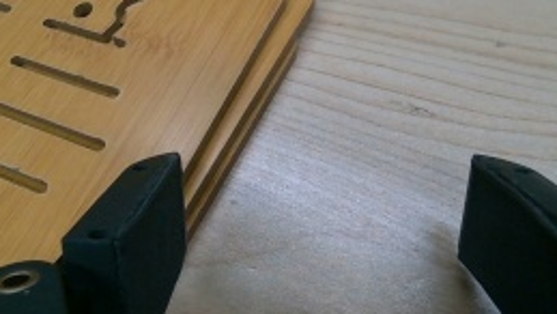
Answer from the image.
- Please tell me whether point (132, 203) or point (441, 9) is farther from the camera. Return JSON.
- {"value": "point (441, 9)"}
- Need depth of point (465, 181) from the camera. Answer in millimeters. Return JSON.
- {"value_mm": 117}
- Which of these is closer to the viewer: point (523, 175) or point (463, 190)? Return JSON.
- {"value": "point (523, 175)"}
